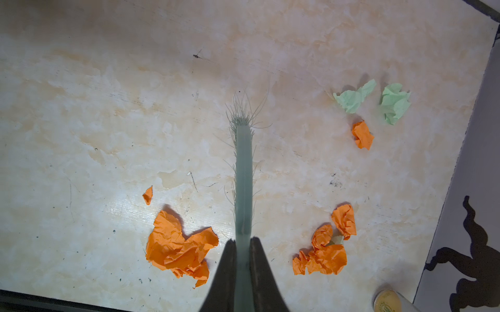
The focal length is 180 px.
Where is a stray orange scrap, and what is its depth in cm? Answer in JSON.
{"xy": [176, 254], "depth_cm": 28.8}
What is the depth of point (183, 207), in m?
0.295
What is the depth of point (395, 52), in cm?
33.7
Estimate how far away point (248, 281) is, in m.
0.079
